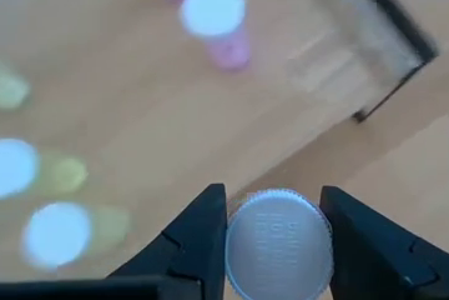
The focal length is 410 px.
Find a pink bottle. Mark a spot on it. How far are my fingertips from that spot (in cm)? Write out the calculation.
Where the fingertips would meet: at (278, 212), depth: about 11.0 cm
Pink bottle: at (213, 6), depth: about 18.4 cm
Forward = object depth - fingertip depth = 18.4 - 11.0 = 7.4 cm
Right of the fingertips: about -2.2 cm
Down from the fingertips: about -8.0 cm
Total distance = sqrt(forward^2 + right^2 + down^2) = sqrt(7.4^2 + (-2.2)^2 + (-8.0)^2) = 11.1 cm
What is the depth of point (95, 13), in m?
0.257
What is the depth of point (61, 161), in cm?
23.4
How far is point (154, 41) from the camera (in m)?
0.250
